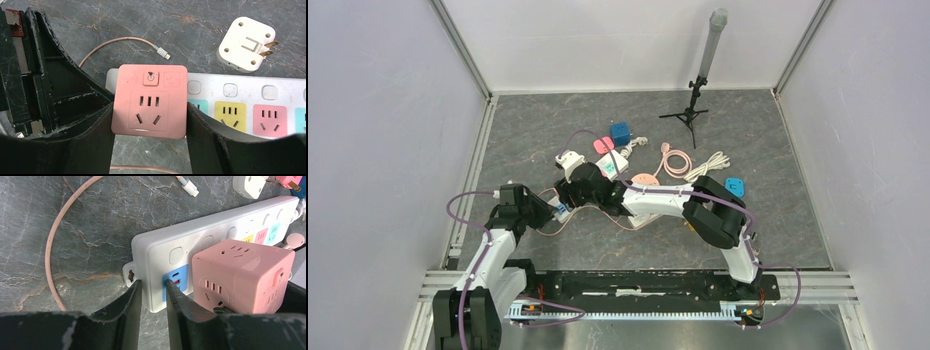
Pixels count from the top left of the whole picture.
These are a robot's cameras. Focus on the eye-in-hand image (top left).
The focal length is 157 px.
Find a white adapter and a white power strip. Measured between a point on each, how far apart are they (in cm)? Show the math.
White adapter: at (245, 45), depth ≈ 19.9 cm
White power strip: at (252, 90), depth ≈ 17.8 cm
Difference across the image ≈ 5.8 cm
Depth difference = 19.9 - 17.8 = 2.1 cm
Total distance = √(difference across the image² + depth difference²) = √(5.8² + 2.1²) = 6.2 cm
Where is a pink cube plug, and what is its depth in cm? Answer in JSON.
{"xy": [150, 101], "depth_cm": 12.4}
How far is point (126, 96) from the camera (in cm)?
12.6
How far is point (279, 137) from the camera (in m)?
0.167
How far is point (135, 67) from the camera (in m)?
0.131
